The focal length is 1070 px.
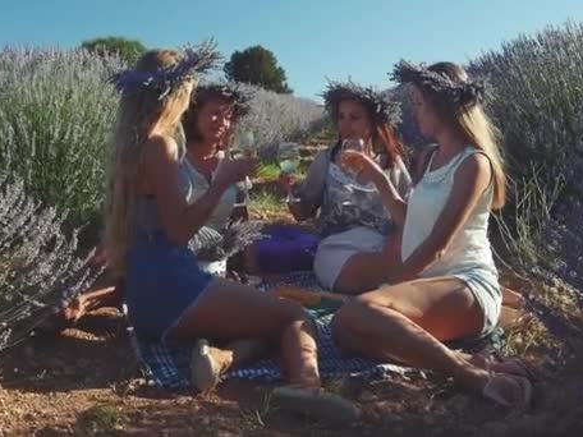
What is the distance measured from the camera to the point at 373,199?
505 centimetres

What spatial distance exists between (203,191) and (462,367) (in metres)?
1.44

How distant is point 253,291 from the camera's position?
3814mm

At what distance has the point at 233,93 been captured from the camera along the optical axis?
14.5ft

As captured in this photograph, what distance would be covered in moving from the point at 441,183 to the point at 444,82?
14.5 inches

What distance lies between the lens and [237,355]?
3.78 metres

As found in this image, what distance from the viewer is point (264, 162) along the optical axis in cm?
999

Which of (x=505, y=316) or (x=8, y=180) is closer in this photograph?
(x=505, y=316)

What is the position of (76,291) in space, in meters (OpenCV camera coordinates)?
(-0.75, 0.26, 3.76)

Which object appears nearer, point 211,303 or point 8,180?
point 211,303

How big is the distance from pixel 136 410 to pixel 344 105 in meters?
2.18

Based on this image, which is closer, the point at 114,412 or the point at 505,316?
the point at 114,412

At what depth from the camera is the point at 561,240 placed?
300 centimetres

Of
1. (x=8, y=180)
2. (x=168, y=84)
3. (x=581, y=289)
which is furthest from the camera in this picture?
(x=8, y=180)

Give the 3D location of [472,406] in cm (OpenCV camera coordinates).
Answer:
(58, 60, 341)

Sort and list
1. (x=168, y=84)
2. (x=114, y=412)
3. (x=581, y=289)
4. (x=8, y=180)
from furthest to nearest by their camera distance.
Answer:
(x=8, y=180) > (x=168, y=84) > (x=114, y=412) > (x=581, y=289)

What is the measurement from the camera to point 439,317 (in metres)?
3.74

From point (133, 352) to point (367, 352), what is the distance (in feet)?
2.98

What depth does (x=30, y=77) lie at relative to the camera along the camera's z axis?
18.8 feet

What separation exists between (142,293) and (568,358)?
156 cm

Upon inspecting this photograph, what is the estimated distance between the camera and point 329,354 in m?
3.99

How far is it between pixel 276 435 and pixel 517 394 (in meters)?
0.78

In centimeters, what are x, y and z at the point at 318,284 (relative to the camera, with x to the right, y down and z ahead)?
(13, 32, 516)
